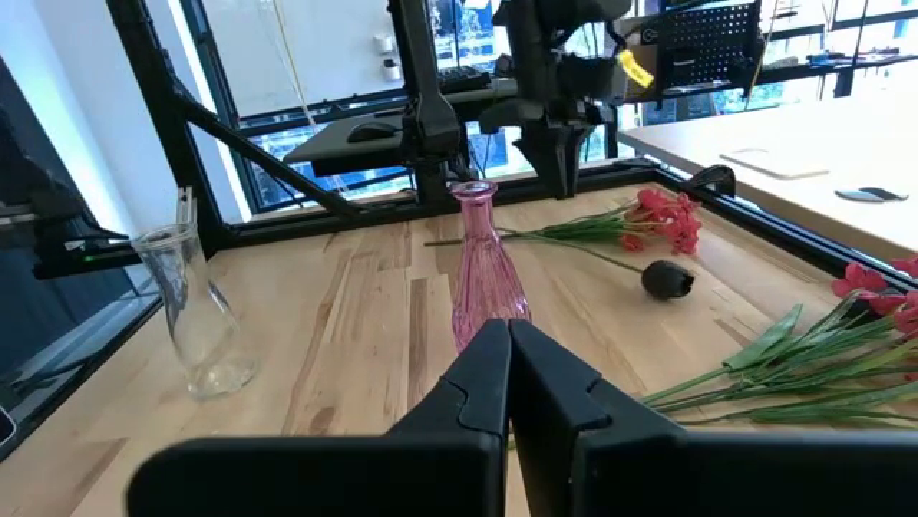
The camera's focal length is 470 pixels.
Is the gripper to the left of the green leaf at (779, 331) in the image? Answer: yes
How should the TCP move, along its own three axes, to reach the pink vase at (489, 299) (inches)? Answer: Using the gripper's own axes, the move from the fingertips to the pink vase at (489, 299) is 0.3 in to the right, 4.1 in down and 9.5 in forward.
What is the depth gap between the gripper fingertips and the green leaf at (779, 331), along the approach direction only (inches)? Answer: The forward distance from the fingertips along the approach axis to the green leaf at (779, 331) is 9.0 in.
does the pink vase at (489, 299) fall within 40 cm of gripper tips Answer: yes
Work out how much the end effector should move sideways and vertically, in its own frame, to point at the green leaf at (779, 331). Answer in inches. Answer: In the gripper's frame, pointing the fingers straight at the green leaf at (779, 331) calls for a shift of 9.4 in to the right and 4.9 in down.
